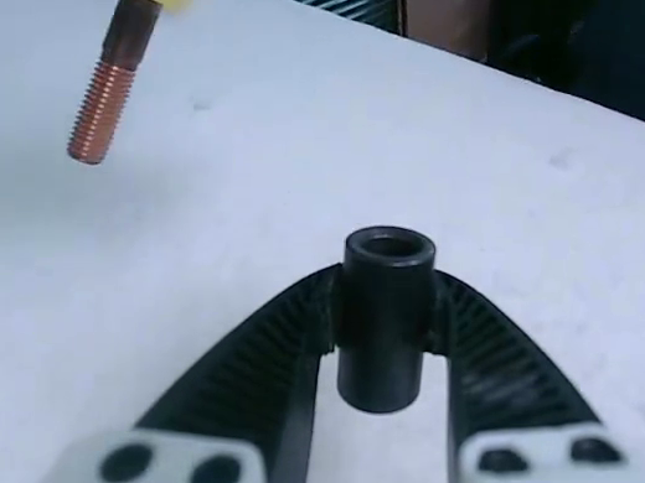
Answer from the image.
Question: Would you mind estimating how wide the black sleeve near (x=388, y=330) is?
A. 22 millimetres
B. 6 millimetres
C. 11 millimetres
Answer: A.

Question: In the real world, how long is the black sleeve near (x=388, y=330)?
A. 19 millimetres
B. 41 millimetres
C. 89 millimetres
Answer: B.

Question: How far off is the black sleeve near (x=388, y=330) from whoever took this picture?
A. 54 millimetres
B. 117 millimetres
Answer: B.

